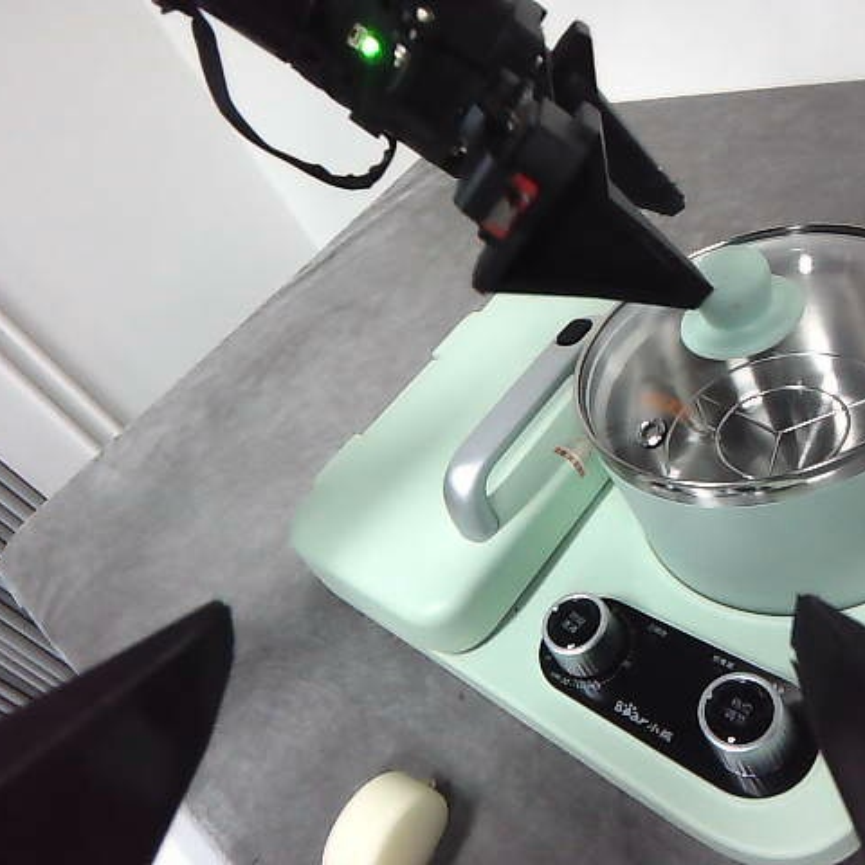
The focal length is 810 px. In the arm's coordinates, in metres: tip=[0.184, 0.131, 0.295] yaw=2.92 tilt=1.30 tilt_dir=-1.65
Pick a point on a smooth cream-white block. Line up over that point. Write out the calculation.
Smooth cream-white block: at (391, 824)
Spot straight below the gripper: below the picture
Error right in the picture ≈ -0.175 m
Error up in the picture ≈ 0.106 m
Picture right, in the arm's axes = (cos(yaw), sin(yaw)) = (cos(2.92), sin(2.92)) = (-0.976, 0.220)
Picture up, in the arm's axes = (-sin(yaw), cos(yaw)) = (-0.220, -0.976)
Move = error right × picture right + error up × picture up = -0.175 × (-0.976, 0.220) + 0.106 × (-0.220, -0.976) = (0.147, -0.142) m
Goal = tip + move = (0.184, 0.131) + (0.147, -0.142) = (0.331, -0.011) m
Distance to move = √(0.147² + (-0.142)²) = 0.204 m
Lined up already (within 0.02 m)? 0.204 ≥ 0.02, so no
